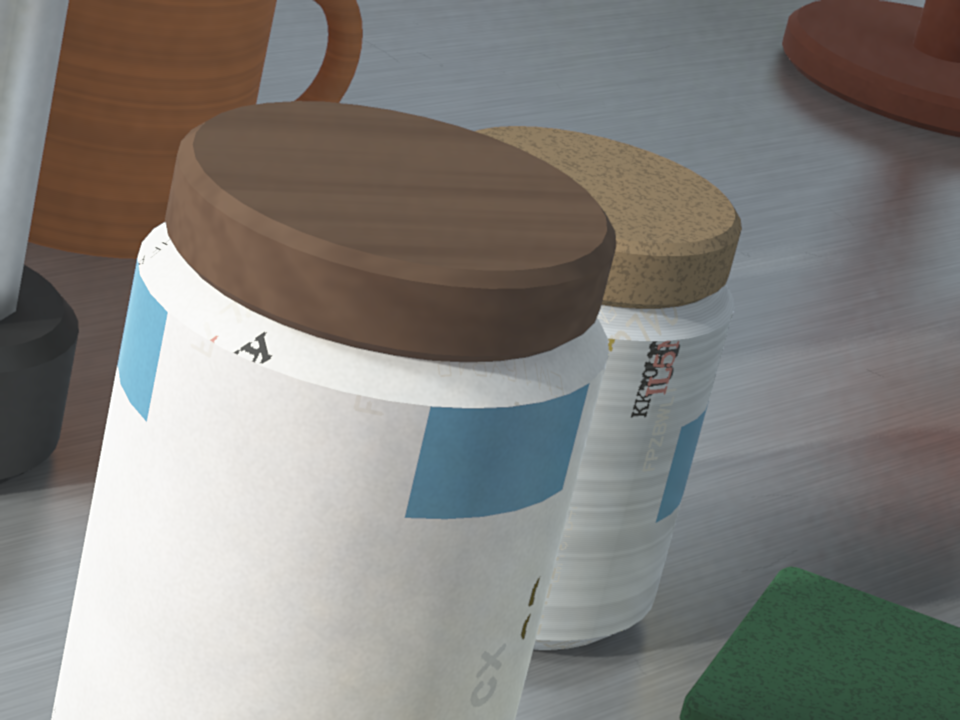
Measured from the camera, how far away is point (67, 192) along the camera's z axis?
0.798 m

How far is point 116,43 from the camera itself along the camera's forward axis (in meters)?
0.782

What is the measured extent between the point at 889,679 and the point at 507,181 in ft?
0.546

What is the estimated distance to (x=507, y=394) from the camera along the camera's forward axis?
451 millimetres

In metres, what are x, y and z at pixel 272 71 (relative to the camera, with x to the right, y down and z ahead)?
(-0.067, -0.093, 0.974)

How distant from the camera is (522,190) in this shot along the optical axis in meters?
0.477

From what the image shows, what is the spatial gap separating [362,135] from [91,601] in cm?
8.6

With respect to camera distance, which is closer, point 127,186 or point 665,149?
point 127,186

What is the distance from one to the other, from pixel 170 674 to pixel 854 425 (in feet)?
1.237

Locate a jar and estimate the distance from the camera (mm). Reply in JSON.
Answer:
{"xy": [340, 426], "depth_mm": 445}

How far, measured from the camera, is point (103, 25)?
2.557 ft

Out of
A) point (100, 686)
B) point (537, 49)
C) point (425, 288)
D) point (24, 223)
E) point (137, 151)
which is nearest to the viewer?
point (425, 288)

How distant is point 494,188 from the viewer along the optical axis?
0.475 m

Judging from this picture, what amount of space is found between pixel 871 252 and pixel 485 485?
50.3cm

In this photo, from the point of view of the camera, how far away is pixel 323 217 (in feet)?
1.470

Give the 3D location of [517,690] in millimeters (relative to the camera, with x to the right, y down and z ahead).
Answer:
(6, 53, 491)

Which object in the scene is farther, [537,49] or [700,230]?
[537,49]

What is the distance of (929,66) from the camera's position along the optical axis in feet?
3.586
